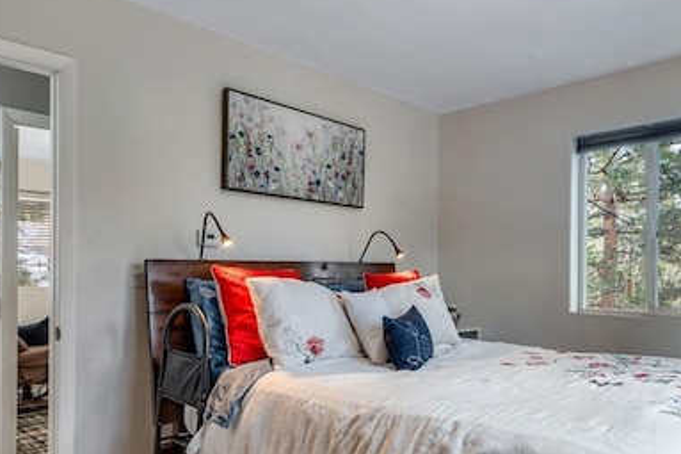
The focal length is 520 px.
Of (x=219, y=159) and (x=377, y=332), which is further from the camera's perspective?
(x=219, y=159)

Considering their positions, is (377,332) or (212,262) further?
(212,262)

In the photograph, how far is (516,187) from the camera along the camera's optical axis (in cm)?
385

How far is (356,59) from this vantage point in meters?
3.40

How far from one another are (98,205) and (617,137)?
313 centimetres

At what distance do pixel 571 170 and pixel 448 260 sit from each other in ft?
4.05

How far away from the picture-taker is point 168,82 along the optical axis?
9.42 feet

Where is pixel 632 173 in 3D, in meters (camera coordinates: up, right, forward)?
(0.36, 1.98, 3.36)

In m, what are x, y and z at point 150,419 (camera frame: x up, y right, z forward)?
(-0.97, -0.94, 2.68)

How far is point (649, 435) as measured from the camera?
1219 mm

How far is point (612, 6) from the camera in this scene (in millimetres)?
2532

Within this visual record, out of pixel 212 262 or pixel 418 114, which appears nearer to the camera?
pixel 212 262

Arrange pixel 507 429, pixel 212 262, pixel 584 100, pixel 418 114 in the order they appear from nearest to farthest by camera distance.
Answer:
pixel 507 429 → pixel 212 262 → pixel 584 100 → pixel 418 114

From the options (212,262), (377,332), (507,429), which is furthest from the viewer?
(212,262)

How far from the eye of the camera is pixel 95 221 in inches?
101

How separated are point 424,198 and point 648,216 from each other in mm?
1707

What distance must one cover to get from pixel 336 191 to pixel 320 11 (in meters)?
1.20

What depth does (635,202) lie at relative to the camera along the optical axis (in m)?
3.34

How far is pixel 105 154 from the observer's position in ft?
8.60

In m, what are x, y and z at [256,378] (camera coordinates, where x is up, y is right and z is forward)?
(-0.61, -0.33, 2.12)

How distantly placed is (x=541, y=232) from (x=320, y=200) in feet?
5.26

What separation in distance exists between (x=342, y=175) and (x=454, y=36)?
3.84 feet

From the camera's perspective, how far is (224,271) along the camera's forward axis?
101 inches
